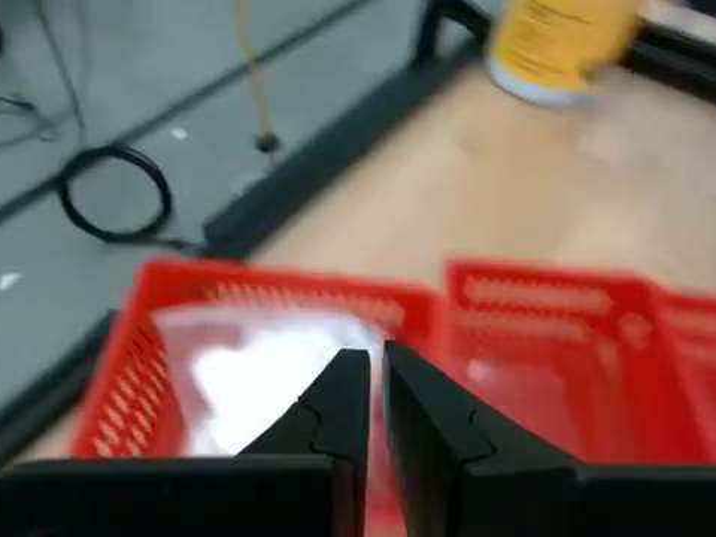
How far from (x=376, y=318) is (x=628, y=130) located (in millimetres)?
333

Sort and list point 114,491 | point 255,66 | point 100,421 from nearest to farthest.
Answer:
point 114,491 < point 100,421 < point 255,66

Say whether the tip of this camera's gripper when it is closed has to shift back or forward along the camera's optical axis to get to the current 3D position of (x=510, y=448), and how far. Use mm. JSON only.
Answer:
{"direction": "back", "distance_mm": 48}

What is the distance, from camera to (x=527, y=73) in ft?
1.447

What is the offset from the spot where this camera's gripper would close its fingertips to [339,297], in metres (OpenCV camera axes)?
(-0.013, -0.005, 0.140)

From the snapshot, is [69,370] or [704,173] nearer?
[69,370]

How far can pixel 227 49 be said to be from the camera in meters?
1.988

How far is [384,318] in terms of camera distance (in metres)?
0.254

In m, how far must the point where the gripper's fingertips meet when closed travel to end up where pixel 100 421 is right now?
0.152

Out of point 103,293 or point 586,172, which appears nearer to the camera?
point 586,172

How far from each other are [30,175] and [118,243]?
17.46 inches

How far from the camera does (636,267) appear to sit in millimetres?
347

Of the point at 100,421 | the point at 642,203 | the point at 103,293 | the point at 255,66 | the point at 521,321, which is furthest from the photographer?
the point at 255,66

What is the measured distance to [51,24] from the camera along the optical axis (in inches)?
78.01

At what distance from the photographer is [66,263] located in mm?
1294

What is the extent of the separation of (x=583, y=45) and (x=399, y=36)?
1962mm

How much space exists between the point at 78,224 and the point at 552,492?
147.6 centimetres

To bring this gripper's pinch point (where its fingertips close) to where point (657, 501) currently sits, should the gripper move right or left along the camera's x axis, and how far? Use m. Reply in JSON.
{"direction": "right", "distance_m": 0.019}

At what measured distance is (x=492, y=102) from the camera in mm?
449

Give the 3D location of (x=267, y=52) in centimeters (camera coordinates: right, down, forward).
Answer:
(-38.1, -90.3, 200.5)

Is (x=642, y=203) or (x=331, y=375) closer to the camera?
(x=331, y=375)

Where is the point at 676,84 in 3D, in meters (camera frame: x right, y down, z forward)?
(0.311, -0.181, 0.492)

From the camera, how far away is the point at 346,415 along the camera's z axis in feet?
0.231

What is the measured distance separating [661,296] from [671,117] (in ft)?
0.926

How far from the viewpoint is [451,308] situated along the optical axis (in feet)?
0.880

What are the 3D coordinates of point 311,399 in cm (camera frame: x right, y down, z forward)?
(-0.8, 2.1, 7.6)

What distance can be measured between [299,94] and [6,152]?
3.391 ft
